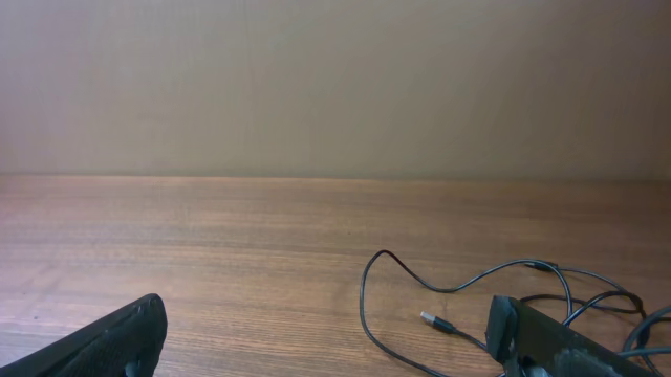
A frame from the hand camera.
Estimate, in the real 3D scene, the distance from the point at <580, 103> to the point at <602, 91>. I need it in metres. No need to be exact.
About 0.03 metres apart.

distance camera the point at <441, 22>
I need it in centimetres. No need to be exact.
Depth: 52 centimetres.

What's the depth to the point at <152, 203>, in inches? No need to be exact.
About 23 inches.

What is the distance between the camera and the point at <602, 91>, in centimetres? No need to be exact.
53 centimetres or so.

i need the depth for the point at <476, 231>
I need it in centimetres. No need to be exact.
Maybe 46 centimetres.

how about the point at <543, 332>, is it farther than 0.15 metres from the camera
no

